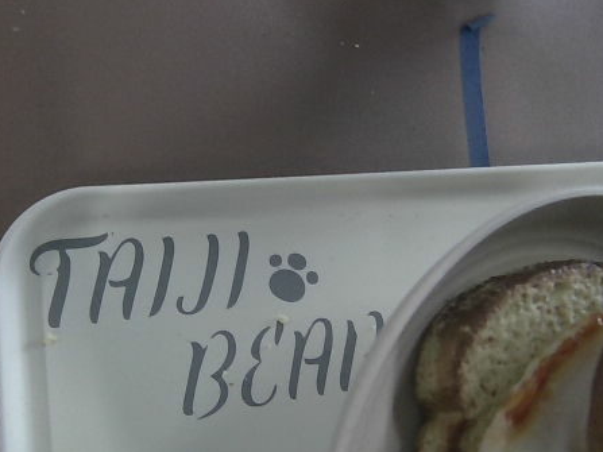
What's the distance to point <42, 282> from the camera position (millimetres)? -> Looks like 219 millimetres.
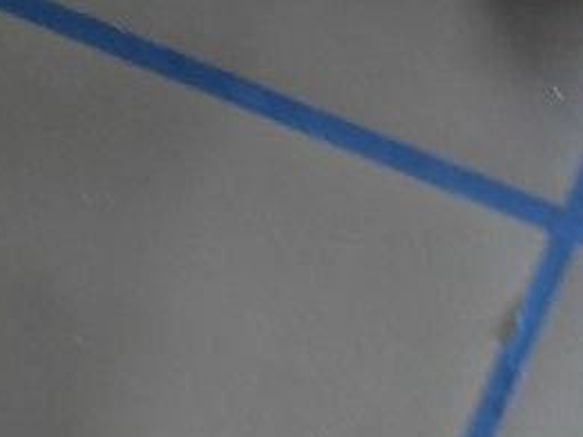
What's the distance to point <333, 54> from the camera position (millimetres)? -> Looks like 356 millimetres.
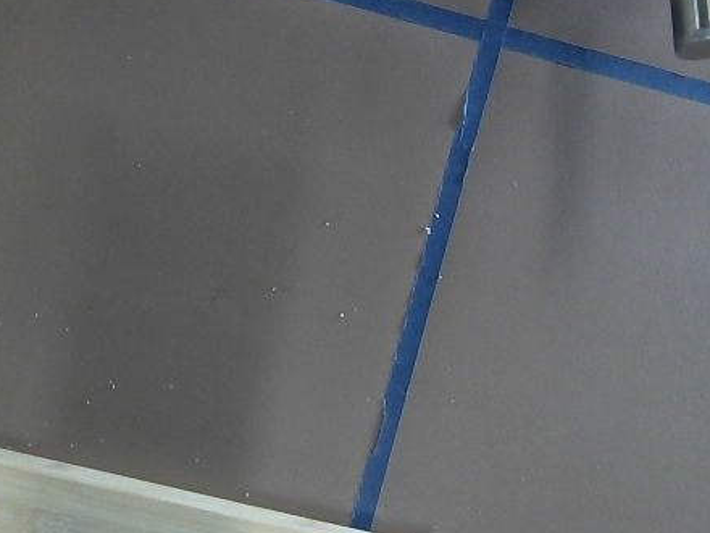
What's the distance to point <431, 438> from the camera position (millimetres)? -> Looks like 350 millimetres.
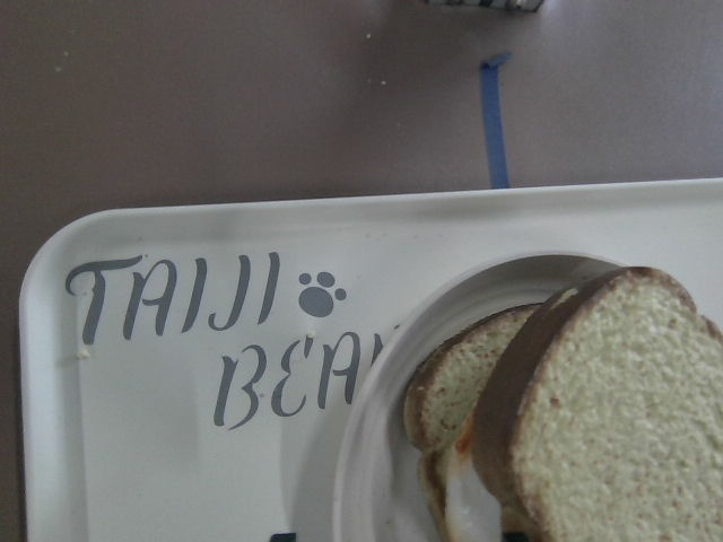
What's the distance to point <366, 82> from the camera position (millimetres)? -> Looks like 249 millimetres.
